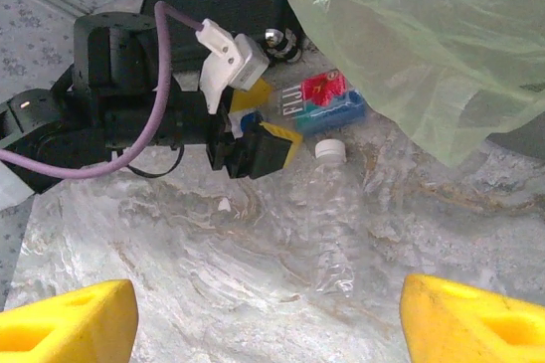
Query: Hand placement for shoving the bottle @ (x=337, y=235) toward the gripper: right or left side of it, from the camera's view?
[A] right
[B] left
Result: [A] right
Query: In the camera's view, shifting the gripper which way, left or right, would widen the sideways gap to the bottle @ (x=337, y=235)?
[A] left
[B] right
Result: [A] left
